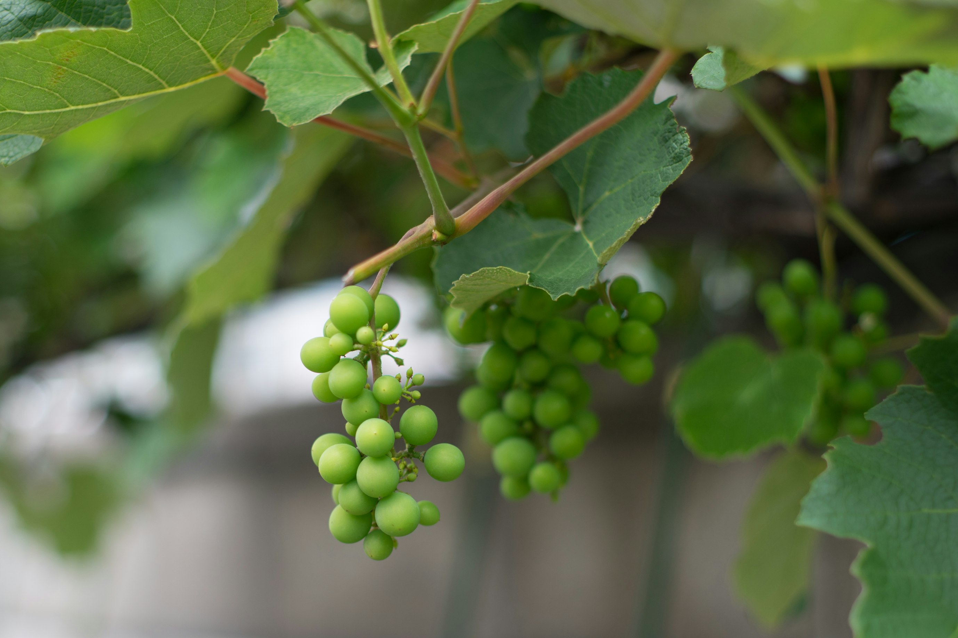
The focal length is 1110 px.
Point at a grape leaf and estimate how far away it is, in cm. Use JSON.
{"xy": [590, 187], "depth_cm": 43.2}
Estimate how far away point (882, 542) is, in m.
0.403
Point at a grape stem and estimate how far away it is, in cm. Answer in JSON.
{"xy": [519, 178], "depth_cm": 40.8}
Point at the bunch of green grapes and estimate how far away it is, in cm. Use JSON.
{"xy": [372, 427], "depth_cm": 37.9}
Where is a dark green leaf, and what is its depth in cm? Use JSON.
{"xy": [745, 397], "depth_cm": 54.5}
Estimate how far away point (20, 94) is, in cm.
41.4
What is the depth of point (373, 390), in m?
0.393
